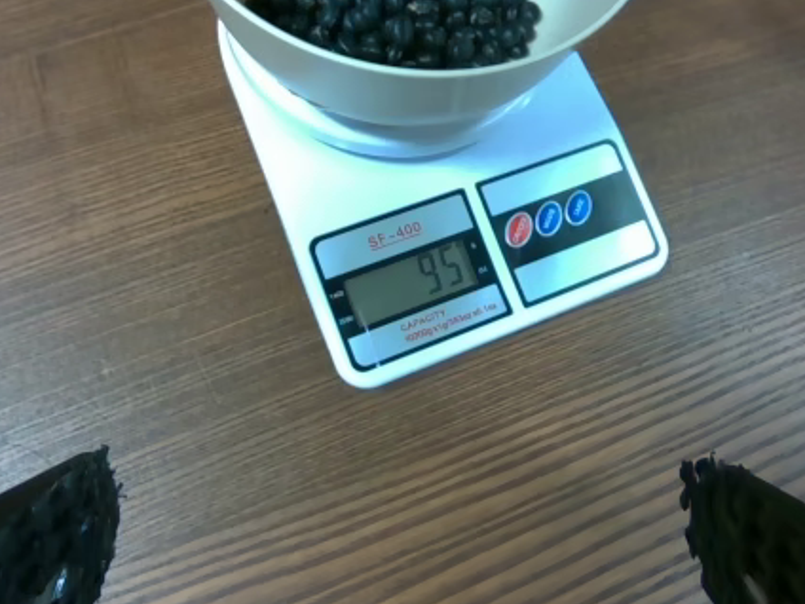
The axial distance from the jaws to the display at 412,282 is 14.9 cm.
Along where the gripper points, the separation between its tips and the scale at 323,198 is 16.4 cm.
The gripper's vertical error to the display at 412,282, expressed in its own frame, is 3.9 cm down.
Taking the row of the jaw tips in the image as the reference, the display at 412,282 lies above it.
